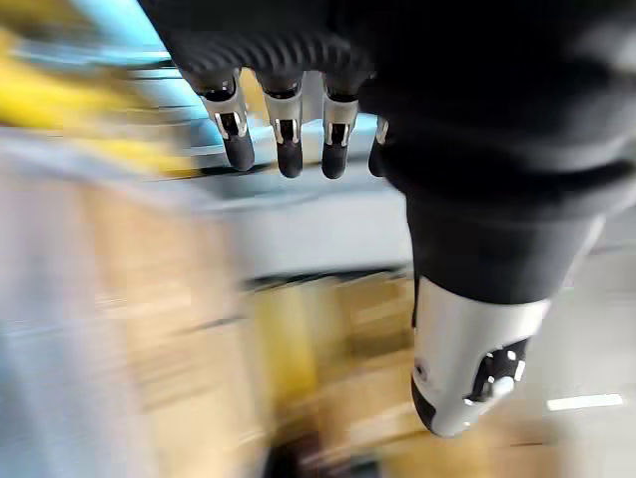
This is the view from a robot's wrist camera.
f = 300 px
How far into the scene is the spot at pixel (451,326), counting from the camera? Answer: 12.7 cm
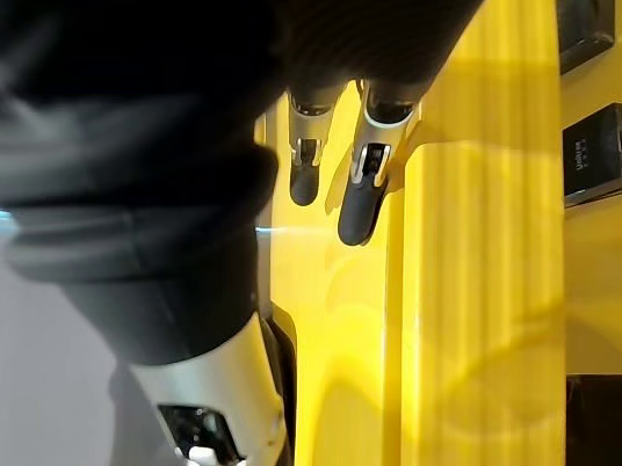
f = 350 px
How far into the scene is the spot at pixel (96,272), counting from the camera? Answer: 6.6 cm
